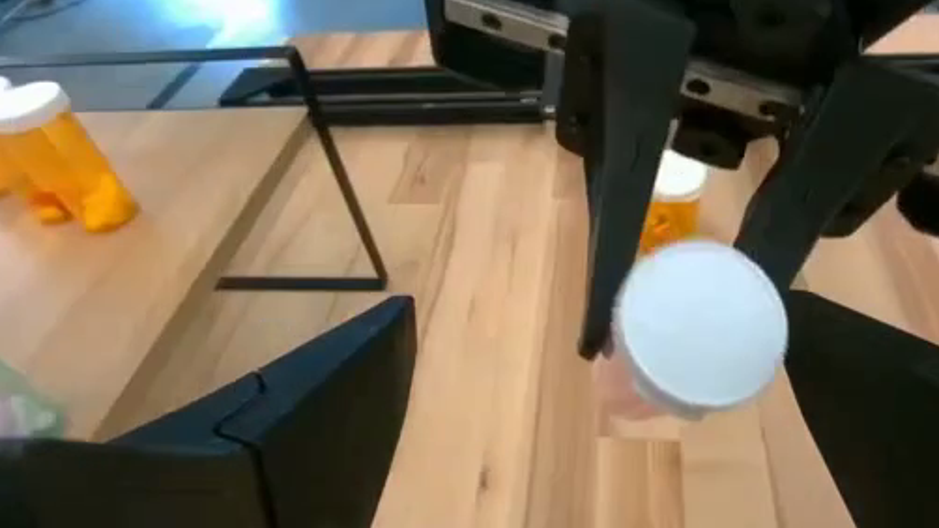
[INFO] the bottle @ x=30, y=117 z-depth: 22.3 centimetres.
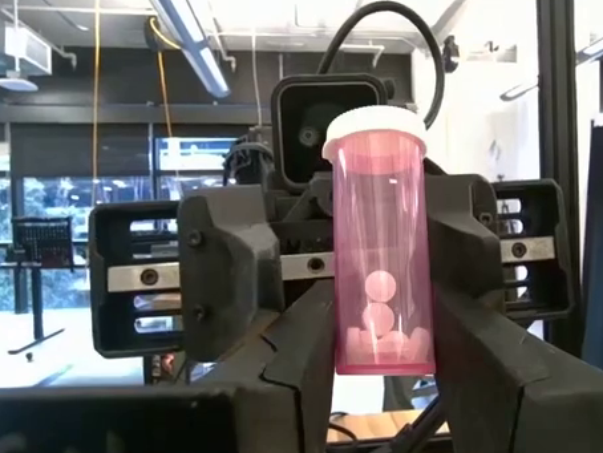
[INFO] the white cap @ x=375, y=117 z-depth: 10.3 centimetres.
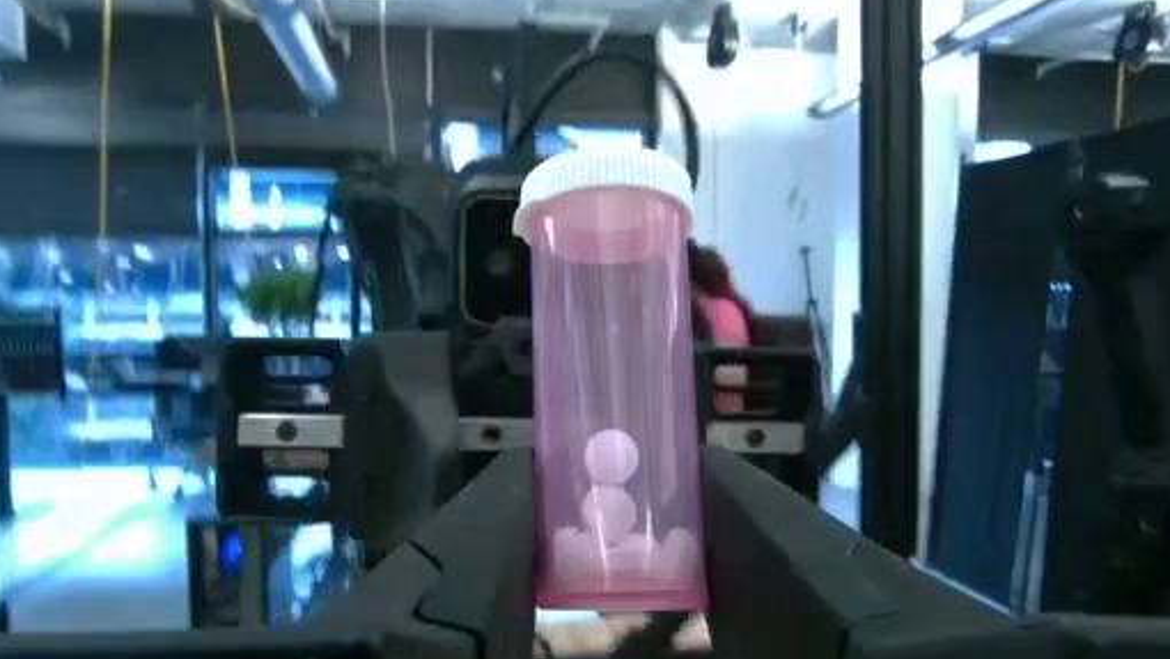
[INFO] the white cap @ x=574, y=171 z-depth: 10.3 centimetres.
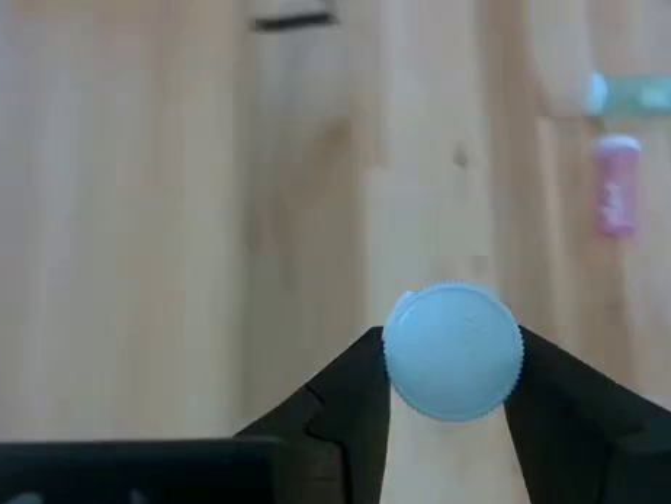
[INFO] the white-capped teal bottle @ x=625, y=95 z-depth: 31.8 centimetres.
